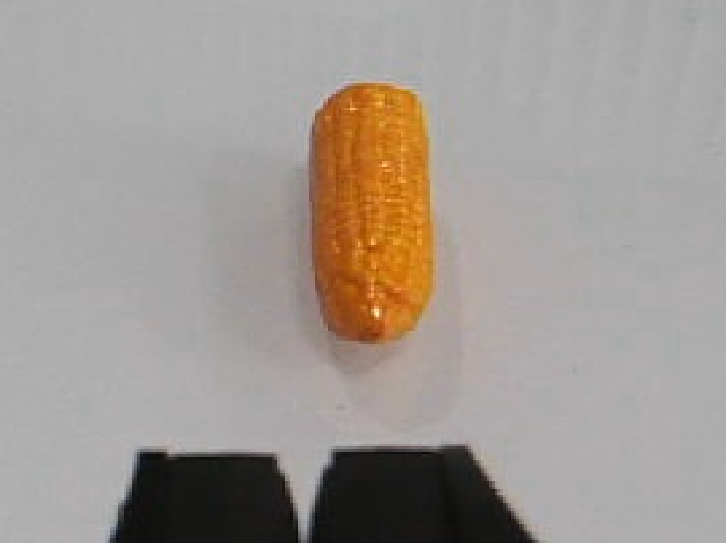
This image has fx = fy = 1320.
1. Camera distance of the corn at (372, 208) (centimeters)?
42.7
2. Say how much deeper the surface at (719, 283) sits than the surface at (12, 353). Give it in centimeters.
7.5
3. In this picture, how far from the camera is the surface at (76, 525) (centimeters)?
34.7
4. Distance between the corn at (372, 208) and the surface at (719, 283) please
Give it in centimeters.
13.6
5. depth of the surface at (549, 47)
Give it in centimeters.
65.5
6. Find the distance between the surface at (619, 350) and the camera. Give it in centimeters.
43.9
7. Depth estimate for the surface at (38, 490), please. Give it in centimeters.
35.6
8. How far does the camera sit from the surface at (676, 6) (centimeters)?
71.8
